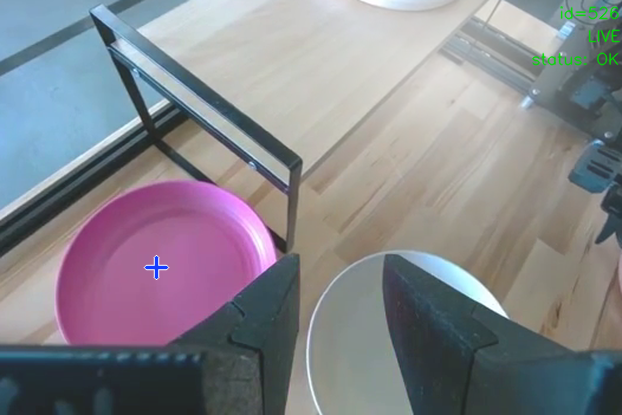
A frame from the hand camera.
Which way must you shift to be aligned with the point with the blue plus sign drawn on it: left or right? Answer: left
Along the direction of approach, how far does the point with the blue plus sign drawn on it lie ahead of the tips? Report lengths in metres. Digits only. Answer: 0.23
